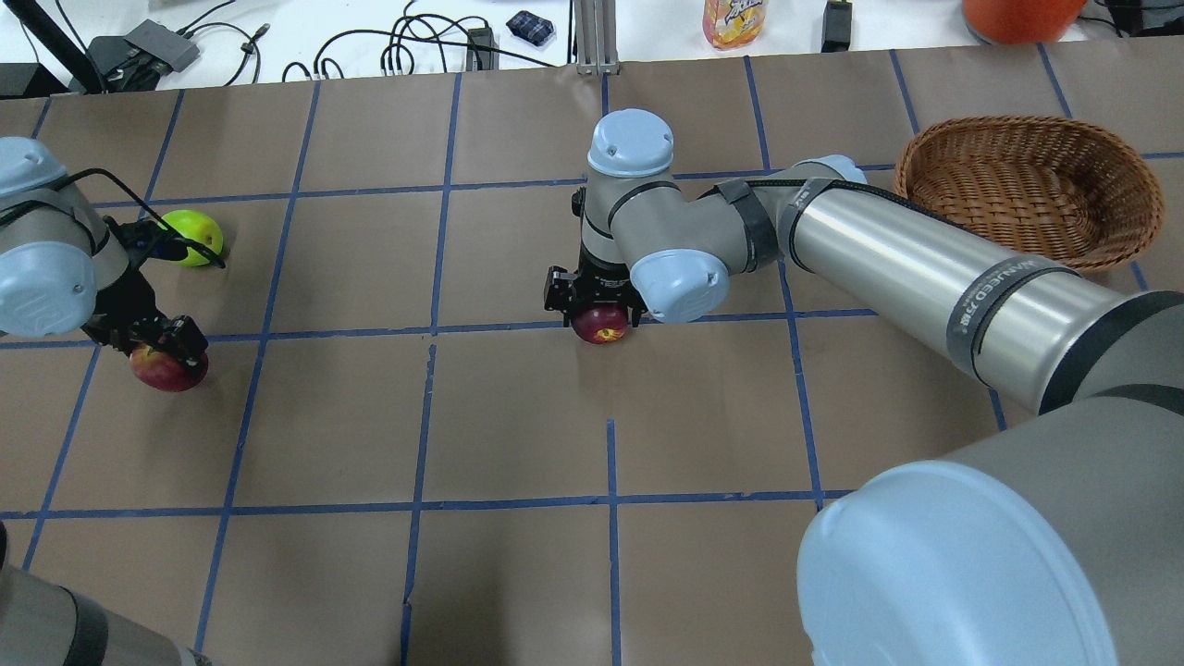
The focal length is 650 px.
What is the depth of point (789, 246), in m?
0.55
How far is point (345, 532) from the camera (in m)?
0.79
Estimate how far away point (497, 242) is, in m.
0.95
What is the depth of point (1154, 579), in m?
0.19
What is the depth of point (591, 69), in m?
1.05
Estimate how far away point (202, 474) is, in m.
0.83
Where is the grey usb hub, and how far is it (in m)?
(174, 49), 1.226 m
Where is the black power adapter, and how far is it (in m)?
(837, 18), 1.166 m
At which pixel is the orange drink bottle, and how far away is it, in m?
(726, 24), 1.154 m
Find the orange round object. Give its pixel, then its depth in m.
(1005, 21), 1.099 m
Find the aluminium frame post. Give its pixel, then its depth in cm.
(595, 20), 97.7 cm
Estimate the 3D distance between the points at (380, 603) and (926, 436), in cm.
68.6
